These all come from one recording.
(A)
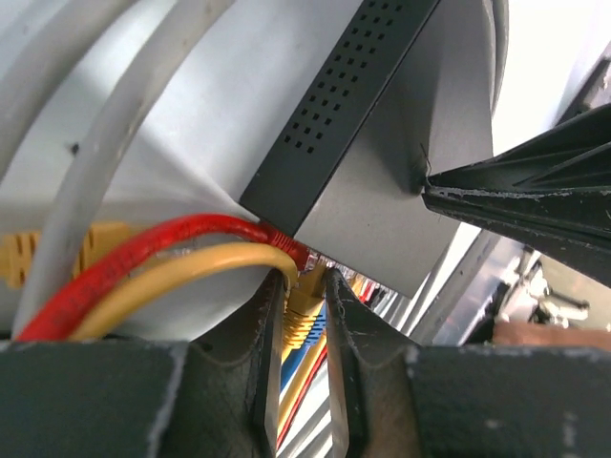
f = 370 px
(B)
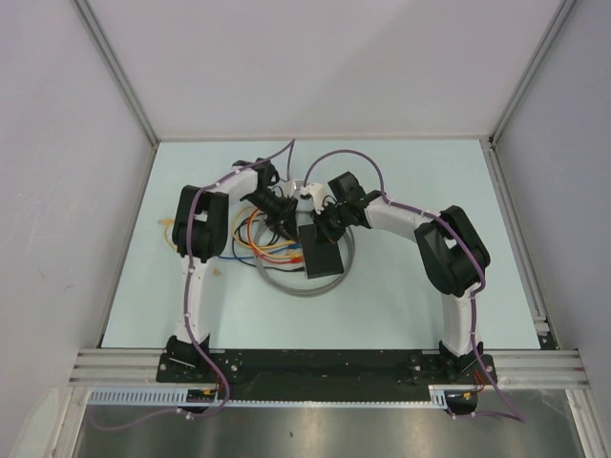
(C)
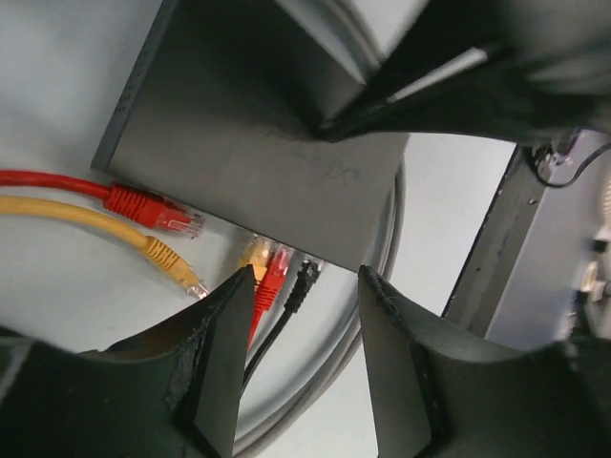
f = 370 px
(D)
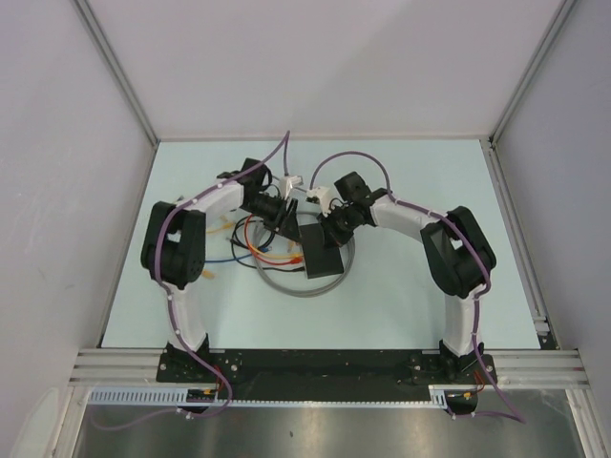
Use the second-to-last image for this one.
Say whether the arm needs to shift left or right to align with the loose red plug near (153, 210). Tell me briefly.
Left, as far as I can tell.
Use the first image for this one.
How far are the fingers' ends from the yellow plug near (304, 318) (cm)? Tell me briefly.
Approximately 1.7 centimetres.
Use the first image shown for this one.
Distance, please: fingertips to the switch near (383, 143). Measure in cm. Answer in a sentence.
The fingertips are 6.1 centimetres from the switch near (383, 143).
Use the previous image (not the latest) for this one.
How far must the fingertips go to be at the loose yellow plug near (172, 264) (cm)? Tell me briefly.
About 6.2 centimetres from the loose yellow plug near (172, 264).
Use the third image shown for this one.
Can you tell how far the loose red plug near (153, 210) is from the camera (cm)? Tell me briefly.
Roughly 16.0 centimetres.
